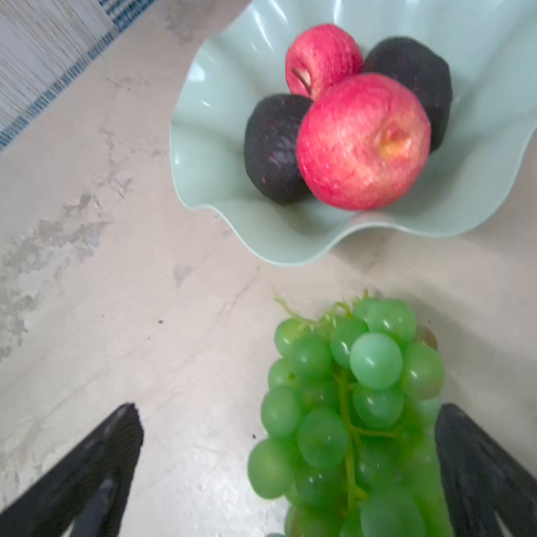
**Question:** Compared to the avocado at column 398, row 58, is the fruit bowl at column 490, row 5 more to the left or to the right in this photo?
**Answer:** right

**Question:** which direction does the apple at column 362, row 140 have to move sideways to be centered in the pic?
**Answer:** left

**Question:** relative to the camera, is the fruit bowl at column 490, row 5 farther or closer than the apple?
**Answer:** farther

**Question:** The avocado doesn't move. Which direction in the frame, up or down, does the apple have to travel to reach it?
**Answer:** up

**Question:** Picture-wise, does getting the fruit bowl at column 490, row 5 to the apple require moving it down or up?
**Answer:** down

